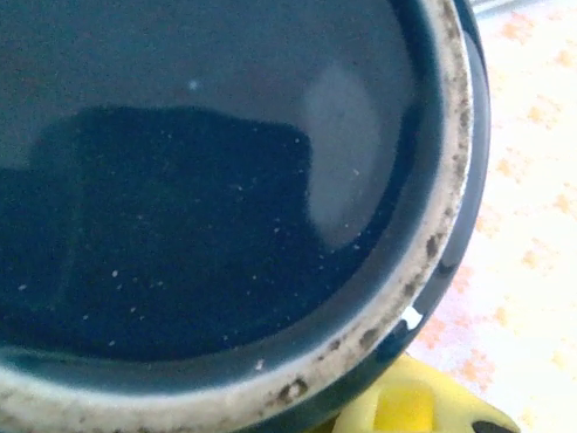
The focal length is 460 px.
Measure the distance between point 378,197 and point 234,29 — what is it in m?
0.033

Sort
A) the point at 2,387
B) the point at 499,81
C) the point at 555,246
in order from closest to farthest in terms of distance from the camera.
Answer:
1. the point at 2,387
2. the point at 555,246
3. the point at 499,81

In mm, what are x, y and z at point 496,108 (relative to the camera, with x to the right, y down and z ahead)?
(327, -170, 704)

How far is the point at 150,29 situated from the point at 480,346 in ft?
2.347

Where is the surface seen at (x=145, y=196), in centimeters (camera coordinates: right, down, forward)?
(-2.0, -0.3, 6.6)

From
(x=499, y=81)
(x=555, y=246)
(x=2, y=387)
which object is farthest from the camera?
(x=499, y=81)

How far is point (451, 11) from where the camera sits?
6.3 centimetres

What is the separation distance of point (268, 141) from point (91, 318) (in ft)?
0.113

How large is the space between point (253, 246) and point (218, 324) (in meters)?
0.012

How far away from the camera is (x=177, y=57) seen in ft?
0.221

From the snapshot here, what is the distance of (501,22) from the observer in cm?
71.7

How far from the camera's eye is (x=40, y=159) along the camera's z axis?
0.064 metres

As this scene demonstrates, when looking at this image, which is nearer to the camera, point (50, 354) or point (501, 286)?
point (50, 354)

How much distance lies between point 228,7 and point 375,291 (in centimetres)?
4.7

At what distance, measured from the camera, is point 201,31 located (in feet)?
0.222

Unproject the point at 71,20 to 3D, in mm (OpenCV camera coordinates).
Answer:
(-30, -27, 64)

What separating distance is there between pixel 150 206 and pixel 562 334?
28.43 inches

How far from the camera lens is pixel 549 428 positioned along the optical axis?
63.2 centimetres

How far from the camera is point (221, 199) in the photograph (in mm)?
68

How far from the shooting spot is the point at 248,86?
6.8cm

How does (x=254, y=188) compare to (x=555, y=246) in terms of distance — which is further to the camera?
(x=555, y=246)

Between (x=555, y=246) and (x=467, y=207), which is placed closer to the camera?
(x=467, y=207)

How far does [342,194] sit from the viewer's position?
6.9 cm
